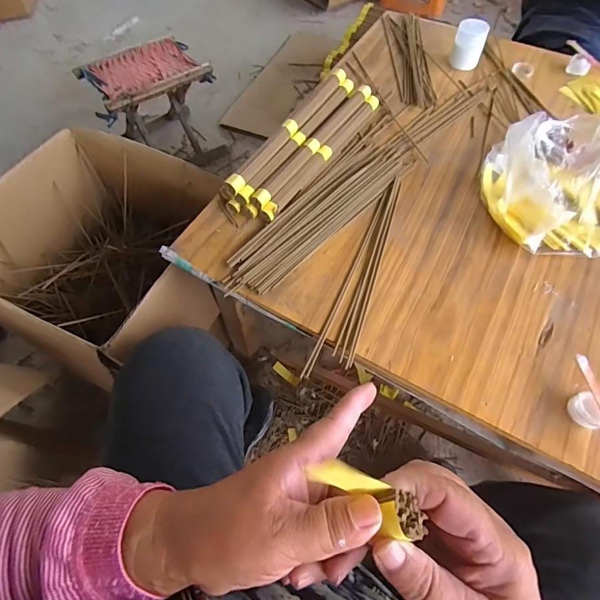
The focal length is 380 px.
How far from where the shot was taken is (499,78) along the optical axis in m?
0.702

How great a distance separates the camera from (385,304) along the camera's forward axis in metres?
0.492

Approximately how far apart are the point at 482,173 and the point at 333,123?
25.0cm

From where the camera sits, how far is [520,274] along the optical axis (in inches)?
19.99

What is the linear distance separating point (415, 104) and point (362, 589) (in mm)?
713

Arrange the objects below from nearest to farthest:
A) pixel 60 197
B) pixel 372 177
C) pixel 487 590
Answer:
pixel 487 590
pixel 372 177
pixel 60 197

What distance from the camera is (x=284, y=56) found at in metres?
1.473

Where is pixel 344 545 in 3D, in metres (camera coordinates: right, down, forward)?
(0.021, 0.116, 0.179)

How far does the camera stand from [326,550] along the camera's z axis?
0.180m

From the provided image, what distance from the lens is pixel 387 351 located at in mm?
462

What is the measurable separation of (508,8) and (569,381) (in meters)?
1.896

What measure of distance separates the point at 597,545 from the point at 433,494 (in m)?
0.294

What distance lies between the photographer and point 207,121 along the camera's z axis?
1335 mm

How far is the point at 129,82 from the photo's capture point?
1.008 metres

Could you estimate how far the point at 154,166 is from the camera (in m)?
0.705

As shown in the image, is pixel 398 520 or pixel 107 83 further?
pixel 107 83

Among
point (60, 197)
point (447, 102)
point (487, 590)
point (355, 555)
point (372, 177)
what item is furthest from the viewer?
point (60, 197)

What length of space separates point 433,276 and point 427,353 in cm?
11.3

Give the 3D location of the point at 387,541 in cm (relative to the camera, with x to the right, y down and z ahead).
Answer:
(4.1, 11.4, 17.9)

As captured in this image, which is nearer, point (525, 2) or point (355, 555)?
point (355, 555)

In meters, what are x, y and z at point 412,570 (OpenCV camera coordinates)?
(0.052, 0.125, 0.176)

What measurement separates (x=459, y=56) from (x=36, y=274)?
0.919m
